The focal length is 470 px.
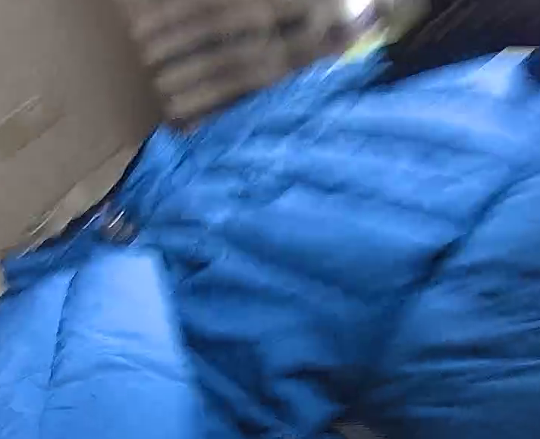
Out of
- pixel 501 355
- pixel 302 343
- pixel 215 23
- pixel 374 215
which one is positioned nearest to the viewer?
pixel 501 355

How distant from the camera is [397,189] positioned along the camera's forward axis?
240 mm

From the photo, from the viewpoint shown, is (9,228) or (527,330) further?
(9,228)

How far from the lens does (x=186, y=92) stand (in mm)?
917

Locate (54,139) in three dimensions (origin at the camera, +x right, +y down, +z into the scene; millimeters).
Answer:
(-499, -214, 1024)

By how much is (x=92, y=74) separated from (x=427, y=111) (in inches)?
38.21

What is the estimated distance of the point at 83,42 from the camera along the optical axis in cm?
102.5

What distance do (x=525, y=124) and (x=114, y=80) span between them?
3.412 feet

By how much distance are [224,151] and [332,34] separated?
327mm

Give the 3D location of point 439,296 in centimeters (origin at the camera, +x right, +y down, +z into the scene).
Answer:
(6.6, 2.7, 17.1)

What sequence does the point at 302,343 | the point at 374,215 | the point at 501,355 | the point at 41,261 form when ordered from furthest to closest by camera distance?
the point at 41,261, the point at 374,215, the point at 302,343, the point at 501,355

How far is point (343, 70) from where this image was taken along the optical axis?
410 mm

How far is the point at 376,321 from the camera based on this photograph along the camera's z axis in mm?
177

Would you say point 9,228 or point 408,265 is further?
point 9,228

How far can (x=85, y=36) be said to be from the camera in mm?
1023

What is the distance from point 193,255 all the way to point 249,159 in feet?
0.325

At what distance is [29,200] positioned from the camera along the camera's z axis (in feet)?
3.290

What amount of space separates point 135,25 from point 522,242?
34.81 inches

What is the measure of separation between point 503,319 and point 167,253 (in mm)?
202

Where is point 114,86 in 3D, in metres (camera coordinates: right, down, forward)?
(-0.371, -0.346, 1.094)

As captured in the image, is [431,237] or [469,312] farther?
[431,237]

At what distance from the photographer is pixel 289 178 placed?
298 mm

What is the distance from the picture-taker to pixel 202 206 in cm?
31.3
